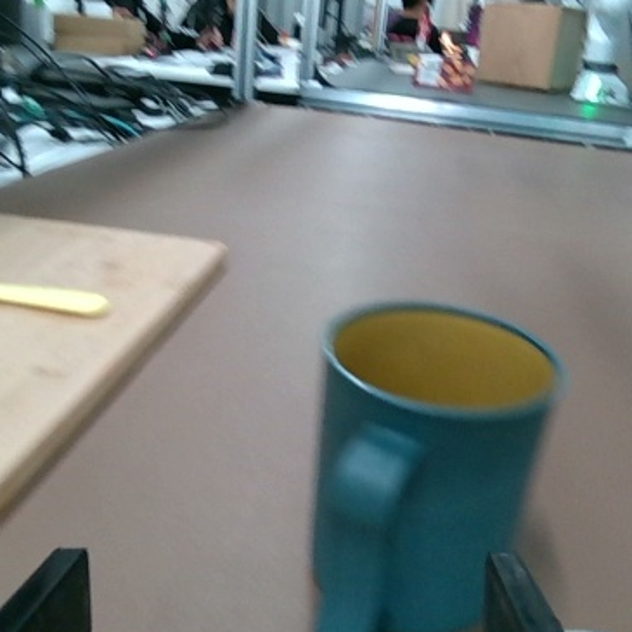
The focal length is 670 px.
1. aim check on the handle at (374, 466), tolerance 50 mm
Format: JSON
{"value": true}
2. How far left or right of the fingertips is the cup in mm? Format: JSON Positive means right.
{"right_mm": 44}
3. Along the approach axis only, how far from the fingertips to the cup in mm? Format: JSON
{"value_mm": 29}
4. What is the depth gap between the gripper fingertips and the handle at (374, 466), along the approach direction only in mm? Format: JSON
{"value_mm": 19}
